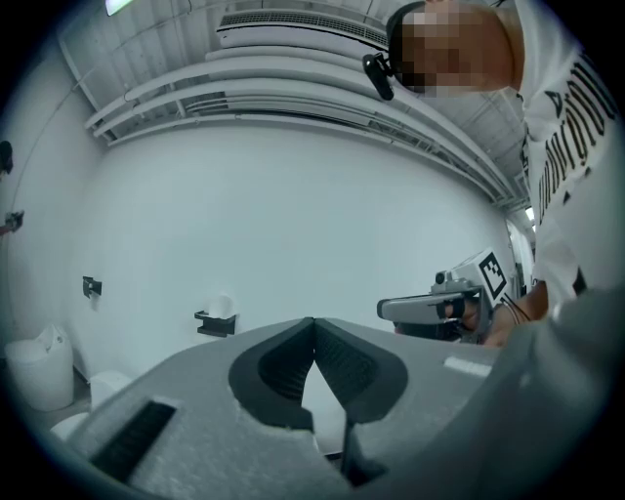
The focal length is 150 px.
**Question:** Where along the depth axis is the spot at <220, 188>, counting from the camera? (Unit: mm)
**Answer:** It's roughly 799 mm from the lens.

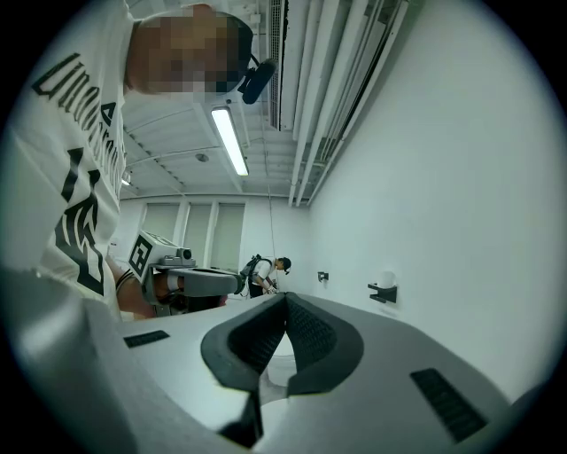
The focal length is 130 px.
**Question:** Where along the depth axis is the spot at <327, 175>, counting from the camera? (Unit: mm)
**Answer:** It's roughly 1977 mm from the lens.

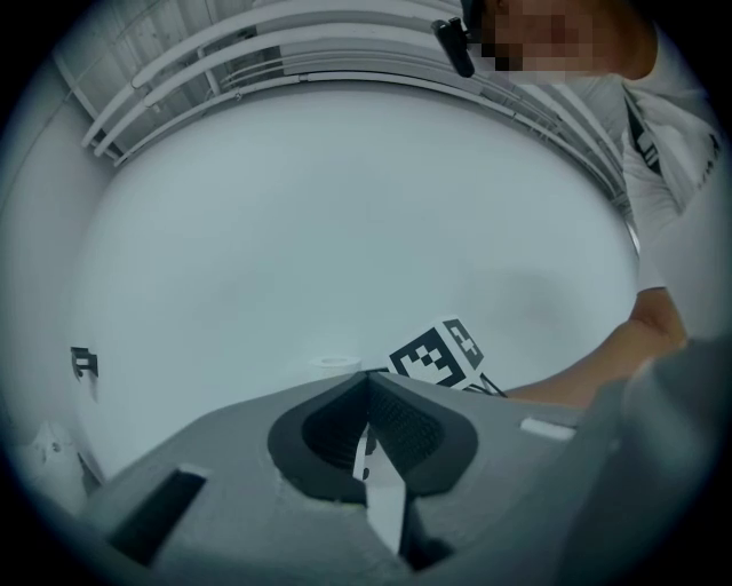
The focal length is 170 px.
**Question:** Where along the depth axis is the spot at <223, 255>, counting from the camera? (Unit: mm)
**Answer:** It's roughly 395 mm from the lens.

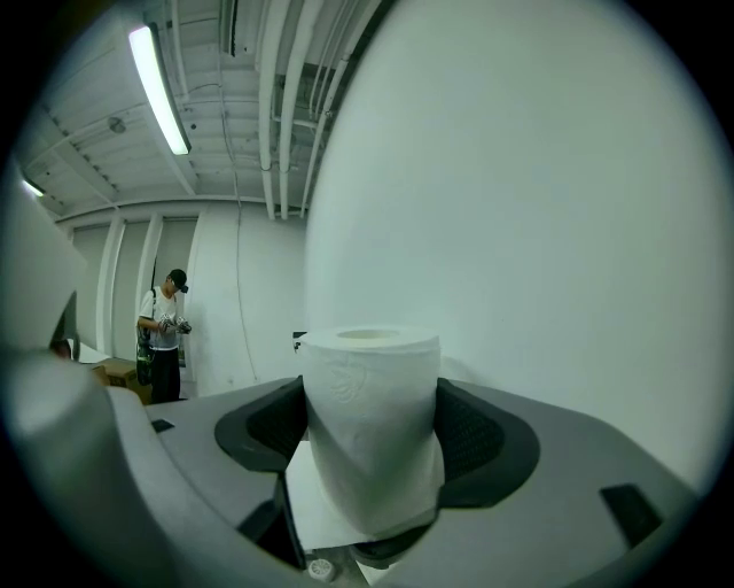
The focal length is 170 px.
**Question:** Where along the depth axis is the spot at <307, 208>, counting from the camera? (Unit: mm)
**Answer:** It's roughly 2110 mm from the lens.

